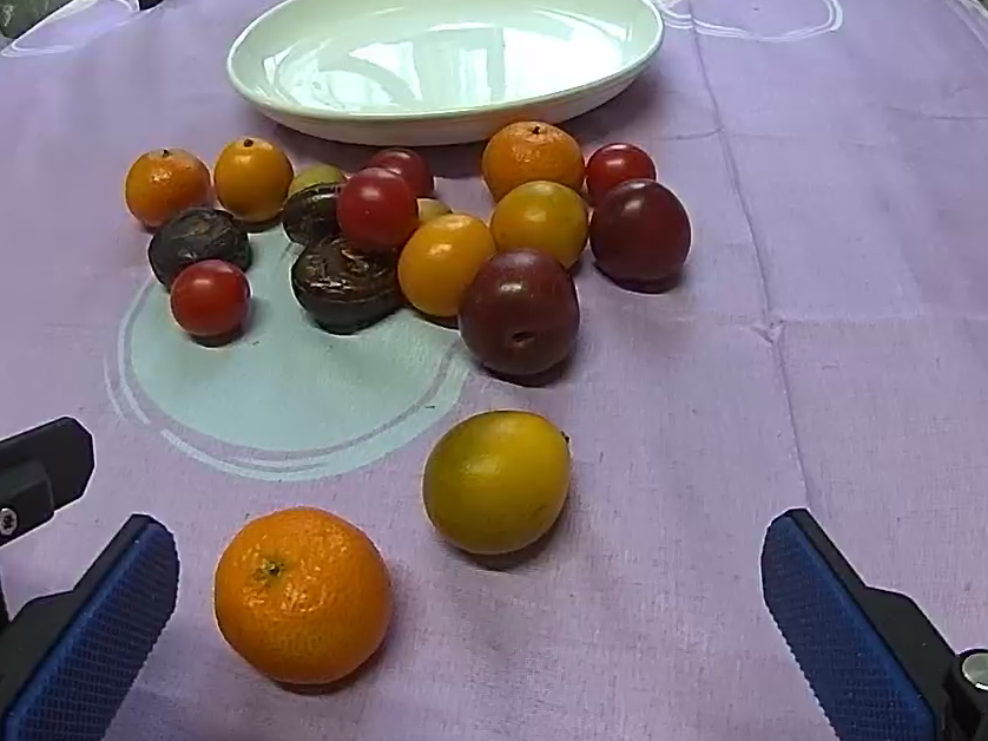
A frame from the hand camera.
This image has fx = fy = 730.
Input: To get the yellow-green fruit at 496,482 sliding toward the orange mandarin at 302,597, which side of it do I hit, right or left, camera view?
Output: right
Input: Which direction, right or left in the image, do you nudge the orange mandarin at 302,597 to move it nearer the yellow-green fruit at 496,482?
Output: right
